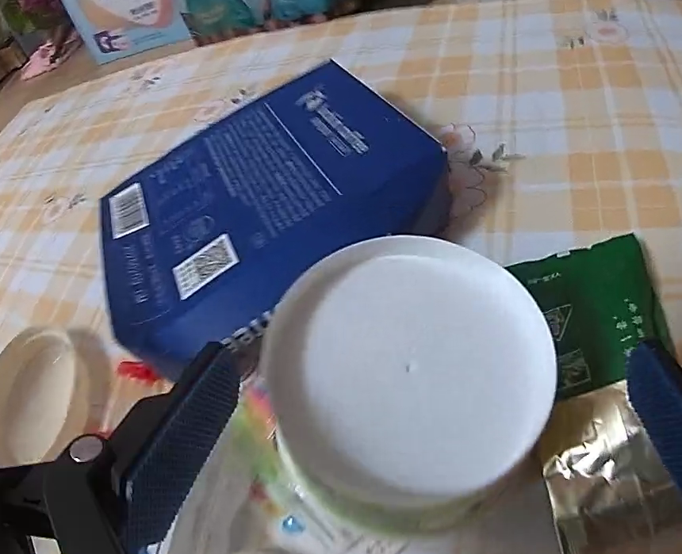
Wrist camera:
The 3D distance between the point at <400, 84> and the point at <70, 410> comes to 27.2 cm.
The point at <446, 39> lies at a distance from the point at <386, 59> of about 4.7 cm.
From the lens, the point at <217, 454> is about 18.4 cm away.
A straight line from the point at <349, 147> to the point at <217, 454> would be 13.8 cm long.
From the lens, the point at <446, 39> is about 31.2 cm away.
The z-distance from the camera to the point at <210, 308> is 17.8 cm.
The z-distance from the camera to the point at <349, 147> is 20.1 cm.
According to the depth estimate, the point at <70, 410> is 21.6 cm from the camera.
